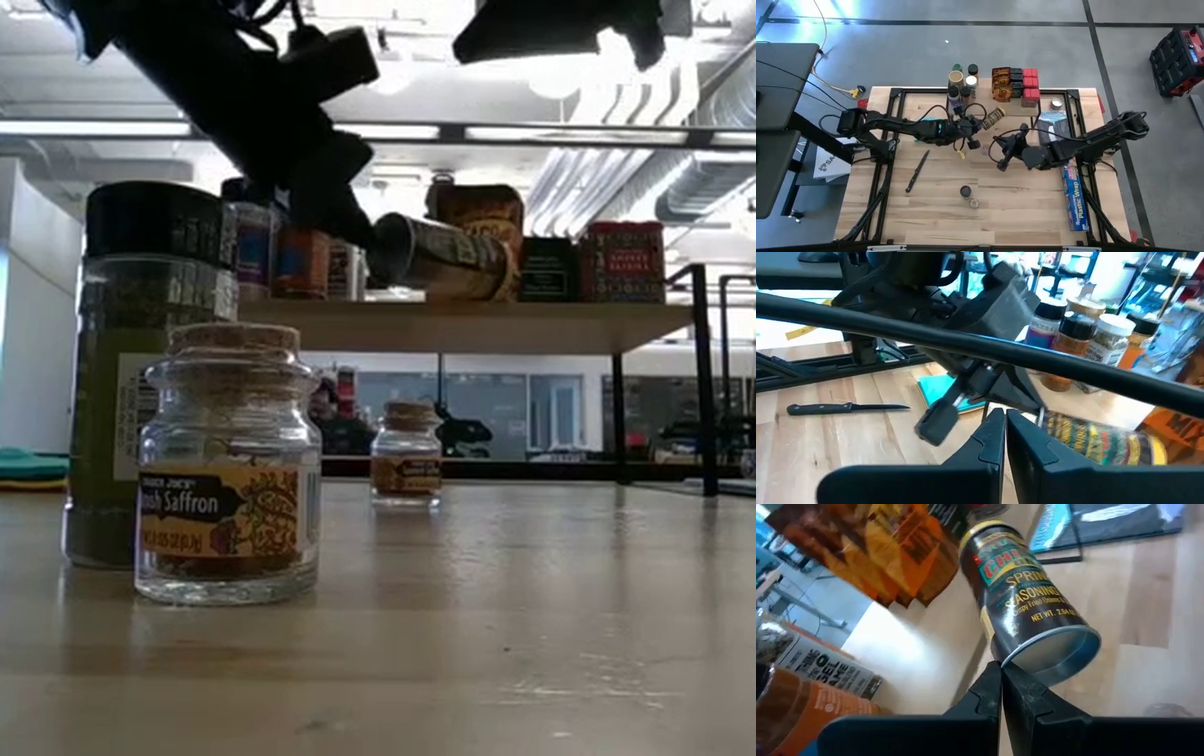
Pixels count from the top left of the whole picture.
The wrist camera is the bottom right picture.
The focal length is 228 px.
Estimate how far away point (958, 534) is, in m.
0.260
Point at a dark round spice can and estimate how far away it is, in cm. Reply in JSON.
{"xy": [1025, 609], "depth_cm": 10.0}
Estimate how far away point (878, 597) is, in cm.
25.7
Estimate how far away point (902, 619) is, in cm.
24.0
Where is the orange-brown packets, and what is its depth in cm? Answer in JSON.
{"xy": [890, 553], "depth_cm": 18.7}
